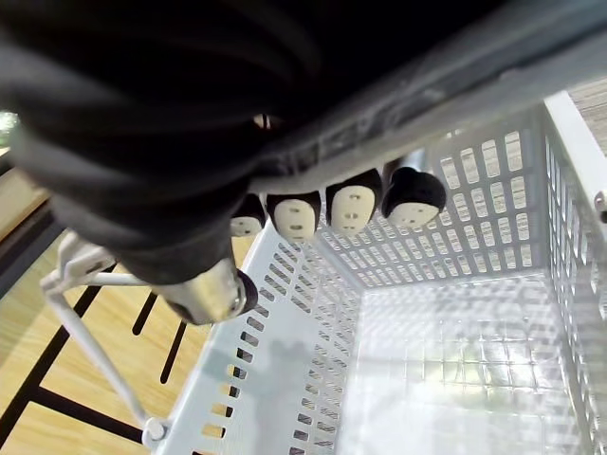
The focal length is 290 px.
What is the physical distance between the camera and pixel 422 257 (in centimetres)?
32.1

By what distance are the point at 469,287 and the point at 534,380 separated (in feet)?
0.330

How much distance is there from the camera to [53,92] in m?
0.042

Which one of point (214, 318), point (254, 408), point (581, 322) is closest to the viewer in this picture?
point (214, 318)

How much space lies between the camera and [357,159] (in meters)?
0.063

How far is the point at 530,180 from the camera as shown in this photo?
0.219 metres

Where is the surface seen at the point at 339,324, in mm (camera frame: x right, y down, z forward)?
(52, 103, 344)

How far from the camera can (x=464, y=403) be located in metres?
0.275

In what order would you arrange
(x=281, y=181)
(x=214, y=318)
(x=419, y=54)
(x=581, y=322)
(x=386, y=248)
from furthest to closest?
(x=386, y=248) > (x=581, y=322) > (x=214, y=318) > (x=281, y=181) > (x=419, y=54)

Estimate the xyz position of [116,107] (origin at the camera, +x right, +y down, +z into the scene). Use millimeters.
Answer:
(-28, -21, 45)

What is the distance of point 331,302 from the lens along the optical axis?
0.339 metres

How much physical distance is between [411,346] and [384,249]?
11.2 centimetres

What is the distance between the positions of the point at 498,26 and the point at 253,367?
25.7 cm

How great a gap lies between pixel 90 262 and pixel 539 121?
275 millimetres

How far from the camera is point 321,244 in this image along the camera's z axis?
336 millimetres

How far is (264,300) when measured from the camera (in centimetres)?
26.7

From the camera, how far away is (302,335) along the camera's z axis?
0.296 meters

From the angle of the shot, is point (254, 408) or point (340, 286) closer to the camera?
point (254, 408)

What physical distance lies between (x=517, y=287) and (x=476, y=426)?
142mm

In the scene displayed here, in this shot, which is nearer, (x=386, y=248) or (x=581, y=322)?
(x=581, y=322)

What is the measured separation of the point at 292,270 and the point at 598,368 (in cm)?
22.8

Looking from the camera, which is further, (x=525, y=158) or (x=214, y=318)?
(x=525, y=158)

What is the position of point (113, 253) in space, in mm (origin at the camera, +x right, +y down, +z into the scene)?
(-41, 3, 65)
